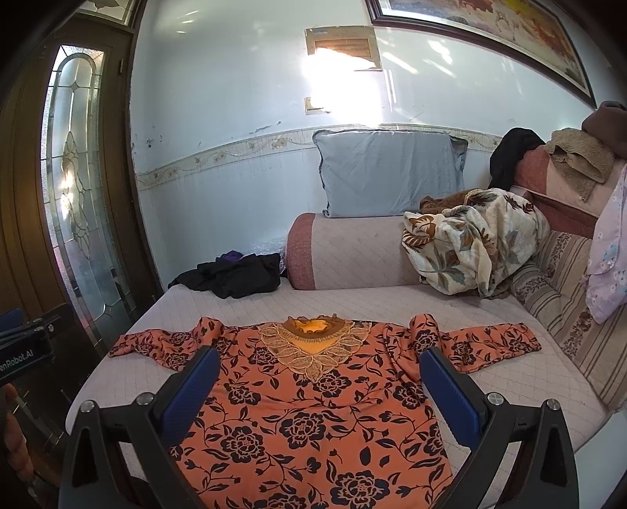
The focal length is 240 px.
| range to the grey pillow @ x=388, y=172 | 844 mm |
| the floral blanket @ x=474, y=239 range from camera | 579 mm |
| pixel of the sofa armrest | x=353, y=251 |
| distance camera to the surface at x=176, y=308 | 744 mm |
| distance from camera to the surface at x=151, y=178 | 1026 mm |
